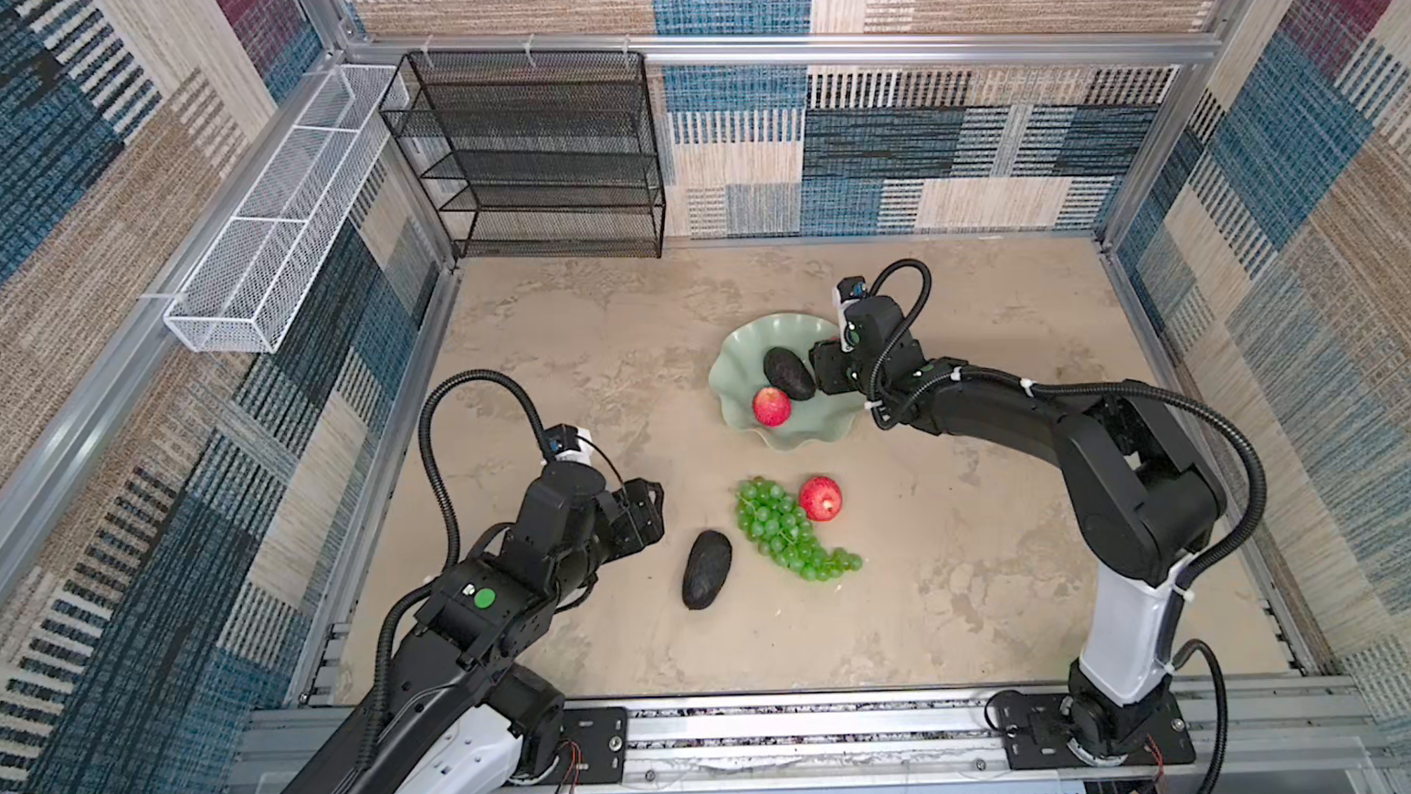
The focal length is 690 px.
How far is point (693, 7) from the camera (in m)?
0.938
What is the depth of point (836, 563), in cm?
85.4
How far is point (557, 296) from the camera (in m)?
1.174
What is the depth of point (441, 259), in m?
1.249
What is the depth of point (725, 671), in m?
0.800
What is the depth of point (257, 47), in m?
0.809
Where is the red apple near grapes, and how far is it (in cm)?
(821, 498), 87.8 cm
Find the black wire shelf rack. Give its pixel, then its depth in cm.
(519, 154), 112.2 cm
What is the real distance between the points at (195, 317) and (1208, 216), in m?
1.255
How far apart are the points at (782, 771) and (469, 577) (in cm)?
42.5
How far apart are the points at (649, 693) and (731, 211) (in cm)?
75.7
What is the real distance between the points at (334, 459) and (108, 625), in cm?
32.8
